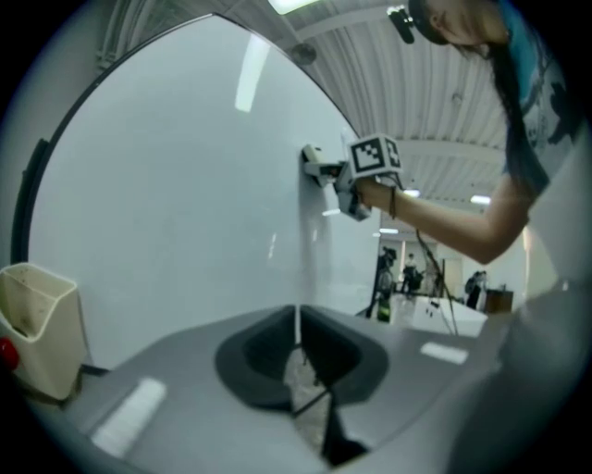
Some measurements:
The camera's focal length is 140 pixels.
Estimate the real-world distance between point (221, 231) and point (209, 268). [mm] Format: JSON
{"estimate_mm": 63}
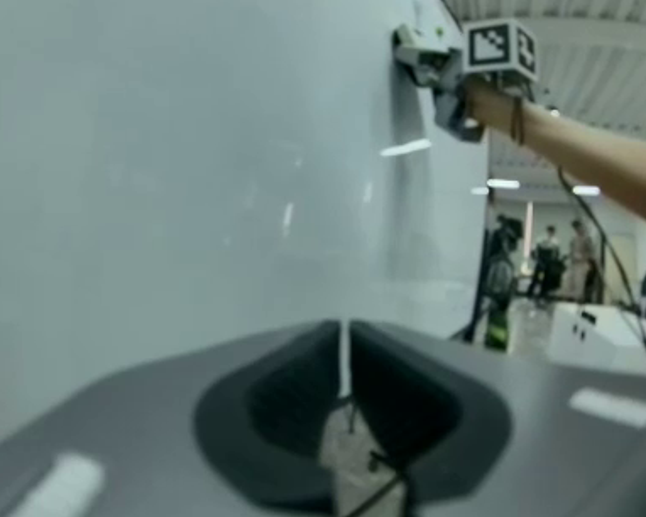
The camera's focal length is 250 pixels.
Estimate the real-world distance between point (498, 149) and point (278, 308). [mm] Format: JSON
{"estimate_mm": 4706}
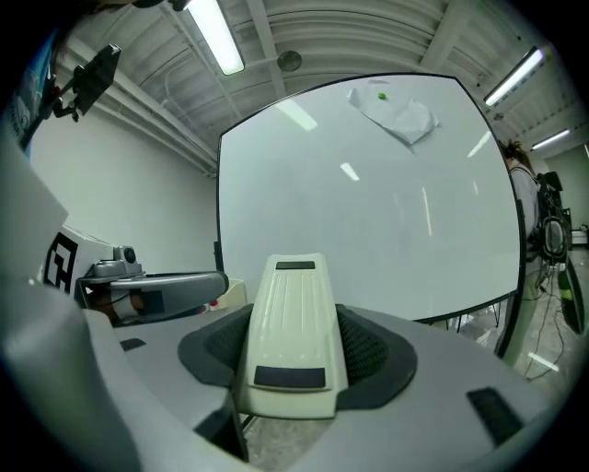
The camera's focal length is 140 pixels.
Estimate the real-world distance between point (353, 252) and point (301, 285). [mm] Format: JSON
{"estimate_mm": 321}
